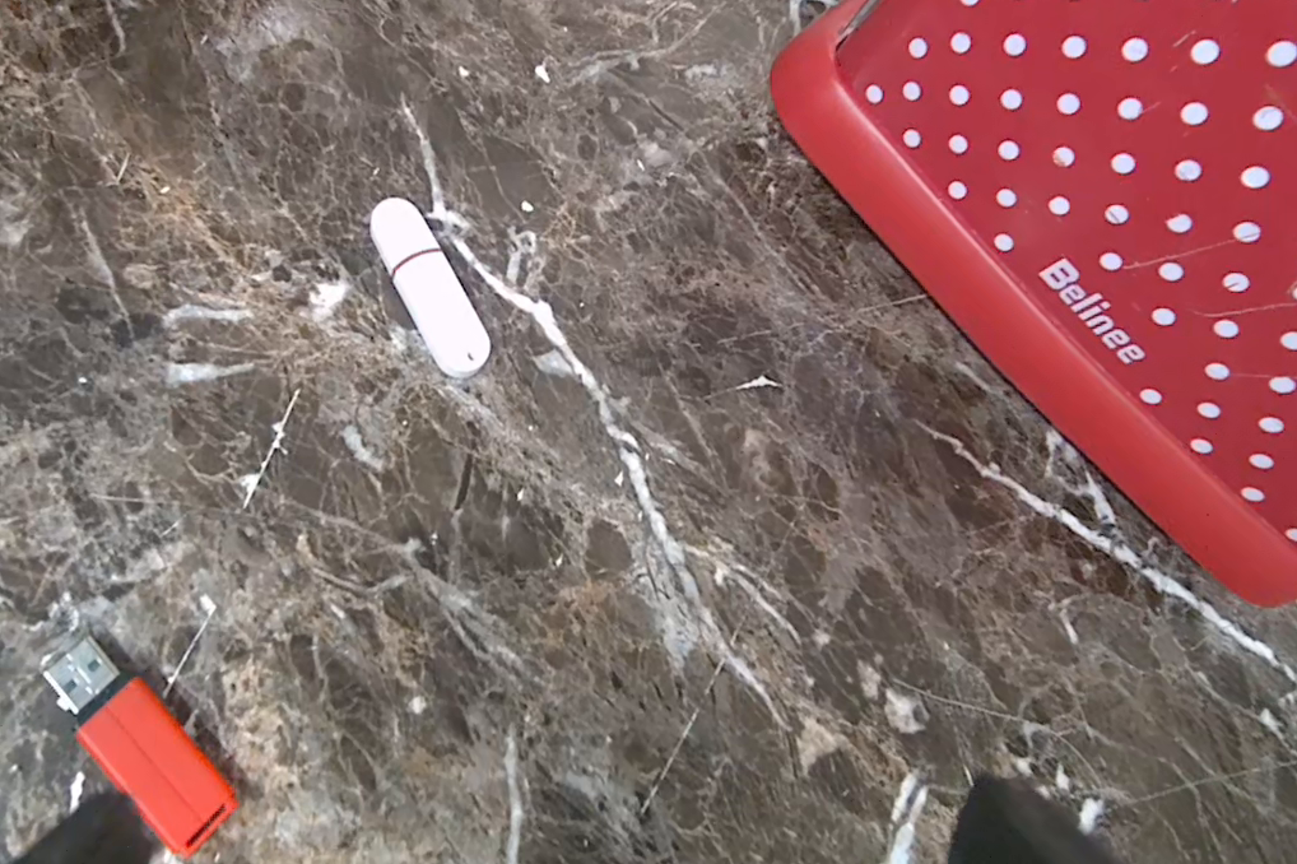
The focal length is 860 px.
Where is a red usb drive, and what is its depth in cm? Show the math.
Position in the image: (131, 737)
Edges: (61, 650), (212, 833)
Apparent size = sqrt((212 - 61)^2 + (833 - 650)^2) = 237 px
Physical size ≈ 5.5 cm
Depth = focal length * physical size / apparent size = 860 * 5.5 / 237 = 20.0 cm
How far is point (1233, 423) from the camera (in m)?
0.290
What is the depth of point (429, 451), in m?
0.260
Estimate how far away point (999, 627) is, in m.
0.304
